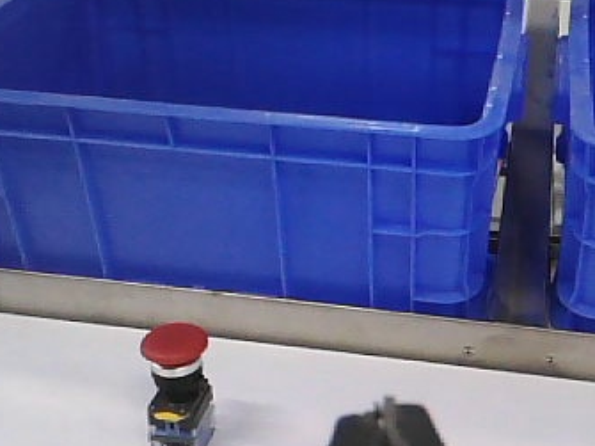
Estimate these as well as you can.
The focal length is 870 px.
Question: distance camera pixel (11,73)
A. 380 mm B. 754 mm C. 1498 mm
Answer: B

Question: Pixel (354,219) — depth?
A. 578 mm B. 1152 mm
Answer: A

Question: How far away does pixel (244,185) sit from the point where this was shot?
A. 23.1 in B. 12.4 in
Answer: A

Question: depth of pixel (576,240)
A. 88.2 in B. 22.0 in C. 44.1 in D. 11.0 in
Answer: B

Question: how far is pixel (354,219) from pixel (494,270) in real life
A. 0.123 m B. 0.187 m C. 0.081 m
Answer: A

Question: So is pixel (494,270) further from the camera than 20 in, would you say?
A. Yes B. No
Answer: A

